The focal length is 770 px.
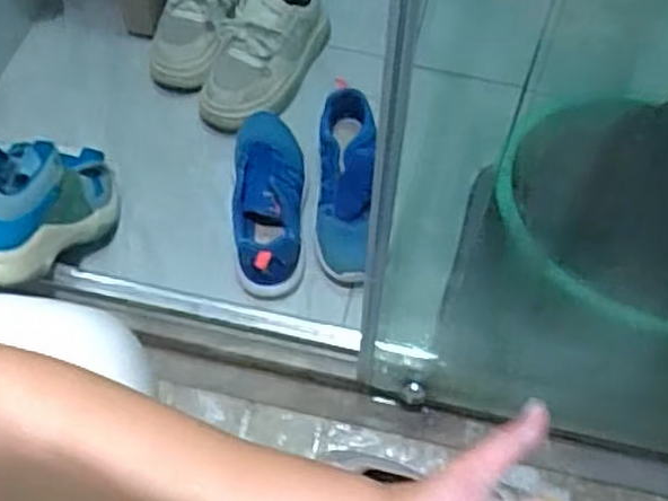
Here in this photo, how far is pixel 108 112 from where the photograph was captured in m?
1.167

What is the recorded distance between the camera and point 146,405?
375 millimetres

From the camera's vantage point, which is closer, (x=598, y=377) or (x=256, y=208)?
(x=598, y=377)

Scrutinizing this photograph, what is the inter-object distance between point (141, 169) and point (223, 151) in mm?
119

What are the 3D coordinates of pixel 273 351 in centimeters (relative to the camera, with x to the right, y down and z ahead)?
(-7.2, 12.2, 93.1)

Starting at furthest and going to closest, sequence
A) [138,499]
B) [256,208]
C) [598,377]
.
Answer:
[256,208] → [598,377] → [138,499]

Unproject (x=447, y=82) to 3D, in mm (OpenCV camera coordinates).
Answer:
(179, -264, 1202)

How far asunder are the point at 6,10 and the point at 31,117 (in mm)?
192

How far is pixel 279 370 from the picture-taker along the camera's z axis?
0.939 m

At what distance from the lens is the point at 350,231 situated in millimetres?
992

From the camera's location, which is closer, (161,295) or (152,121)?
(161,295)

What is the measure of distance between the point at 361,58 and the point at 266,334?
0.512 m

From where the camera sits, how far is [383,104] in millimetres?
1195

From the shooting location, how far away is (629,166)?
99.6 cm

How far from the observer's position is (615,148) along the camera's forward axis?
3.332ft

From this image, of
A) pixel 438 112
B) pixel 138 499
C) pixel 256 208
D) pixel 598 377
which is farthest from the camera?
pixel 438 112

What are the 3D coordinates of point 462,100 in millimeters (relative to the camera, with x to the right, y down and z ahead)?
(199, -232, 1182)

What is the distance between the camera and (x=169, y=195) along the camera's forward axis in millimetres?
1068

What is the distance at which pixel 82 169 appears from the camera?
39.51 inches

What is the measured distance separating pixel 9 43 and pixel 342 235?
2.064 ft

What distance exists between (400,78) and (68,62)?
507 millimetres

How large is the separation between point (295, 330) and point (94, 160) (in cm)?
35.5

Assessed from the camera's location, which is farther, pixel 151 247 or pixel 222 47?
pixel 222 47
